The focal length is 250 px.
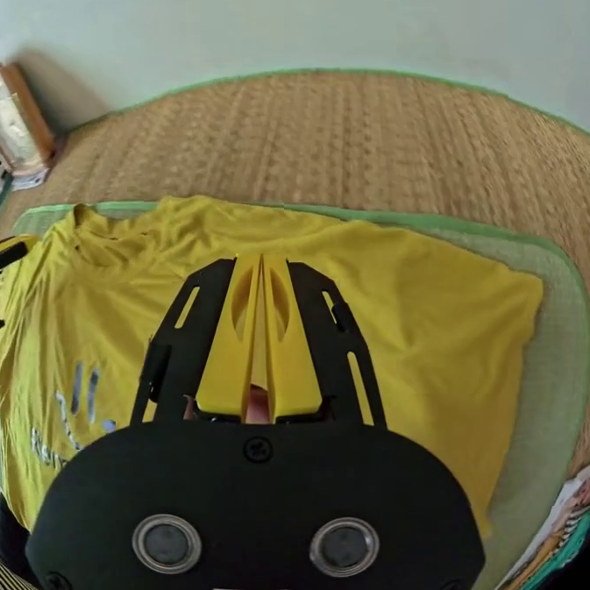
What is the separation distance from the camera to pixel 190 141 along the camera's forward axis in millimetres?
268

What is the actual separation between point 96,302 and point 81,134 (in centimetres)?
47.3

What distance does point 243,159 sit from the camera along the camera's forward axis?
9.70 inches

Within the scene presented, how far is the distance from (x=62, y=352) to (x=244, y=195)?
0.30 metres

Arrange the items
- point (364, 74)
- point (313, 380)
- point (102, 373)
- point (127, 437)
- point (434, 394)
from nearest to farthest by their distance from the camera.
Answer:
1. point (127, 437)
2. point (313, 380)
3. point (434, 394)
4. point (102, 373)
5. point (364, 74)

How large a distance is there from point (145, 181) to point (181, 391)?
32.0 cm

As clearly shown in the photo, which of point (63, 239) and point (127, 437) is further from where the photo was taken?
point (63, 239)

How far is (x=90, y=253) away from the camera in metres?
0.24

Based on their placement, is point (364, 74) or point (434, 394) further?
point (364, 74)

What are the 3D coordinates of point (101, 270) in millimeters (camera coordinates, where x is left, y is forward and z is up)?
(233, 237, 23)

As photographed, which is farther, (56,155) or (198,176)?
(56,155)

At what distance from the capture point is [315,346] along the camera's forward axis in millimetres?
78

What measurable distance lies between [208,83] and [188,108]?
0.07 metres

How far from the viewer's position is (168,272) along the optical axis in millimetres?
216

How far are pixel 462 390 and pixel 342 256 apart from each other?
0.14 meters

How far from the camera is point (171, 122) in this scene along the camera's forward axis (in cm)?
28.5

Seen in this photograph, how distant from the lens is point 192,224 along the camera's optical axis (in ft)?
0.73

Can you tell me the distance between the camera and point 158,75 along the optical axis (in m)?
0.27

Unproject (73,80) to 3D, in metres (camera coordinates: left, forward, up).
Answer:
(0.441, 0.231, 0.426)

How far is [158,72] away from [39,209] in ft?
1.24

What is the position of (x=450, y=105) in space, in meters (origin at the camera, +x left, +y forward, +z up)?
(-0.219, 0.230, 0.235)

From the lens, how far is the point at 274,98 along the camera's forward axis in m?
0.26

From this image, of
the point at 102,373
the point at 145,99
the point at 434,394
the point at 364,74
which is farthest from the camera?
the point at 145,99
